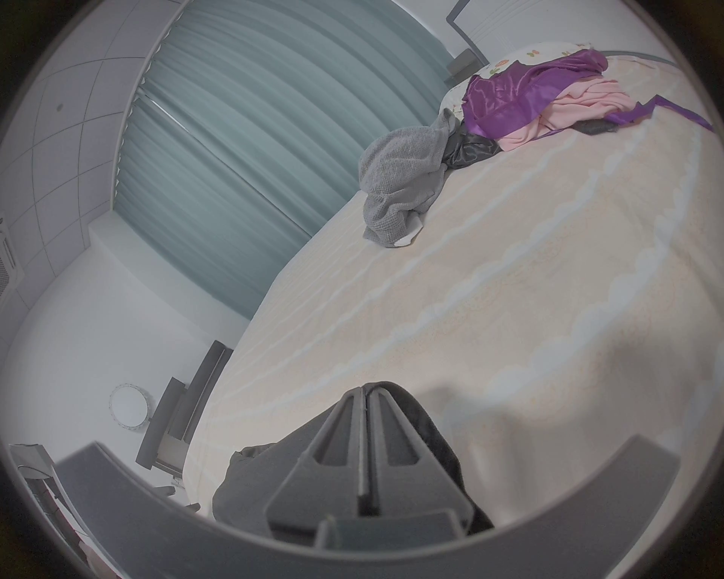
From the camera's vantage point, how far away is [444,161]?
288 mm

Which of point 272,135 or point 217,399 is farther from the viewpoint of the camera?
point 272,135

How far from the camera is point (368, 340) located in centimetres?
19.1

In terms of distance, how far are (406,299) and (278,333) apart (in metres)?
0.366

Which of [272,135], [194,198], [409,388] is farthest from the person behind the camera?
[194,198]

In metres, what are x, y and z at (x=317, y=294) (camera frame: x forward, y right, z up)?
(0.397, -0.091, -0.010)

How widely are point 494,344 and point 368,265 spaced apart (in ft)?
0.722

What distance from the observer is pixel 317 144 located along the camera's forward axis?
3.716ft

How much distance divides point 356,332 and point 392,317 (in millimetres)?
50

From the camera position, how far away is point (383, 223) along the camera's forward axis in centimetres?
24.2

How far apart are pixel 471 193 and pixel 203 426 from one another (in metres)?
1.029

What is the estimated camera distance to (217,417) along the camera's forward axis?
442 mm

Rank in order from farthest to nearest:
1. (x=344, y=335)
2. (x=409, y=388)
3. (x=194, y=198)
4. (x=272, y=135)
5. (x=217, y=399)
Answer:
(x=194, y=198)
(x=272, y=135)
(x=217, y=399)
(x=344, y=335)
(x=409, y=388)

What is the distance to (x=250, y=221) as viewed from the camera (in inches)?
58.85

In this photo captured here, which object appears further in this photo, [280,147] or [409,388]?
[280,147]

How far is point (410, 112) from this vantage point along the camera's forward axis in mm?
974

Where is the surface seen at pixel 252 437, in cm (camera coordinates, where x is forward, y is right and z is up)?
(23.7, -17.2, -23.1)

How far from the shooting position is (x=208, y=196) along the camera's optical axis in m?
1.339

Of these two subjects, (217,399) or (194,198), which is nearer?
(217,399)

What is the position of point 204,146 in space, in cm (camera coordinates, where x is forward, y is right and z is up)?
(107.4, -126.2, 115.0)

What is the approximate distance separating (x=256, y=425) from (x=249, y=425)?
0.117 ft

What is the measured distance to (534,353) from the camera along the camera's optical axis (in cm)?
8.0

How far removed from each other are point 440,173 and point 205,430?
96.6 centimetres
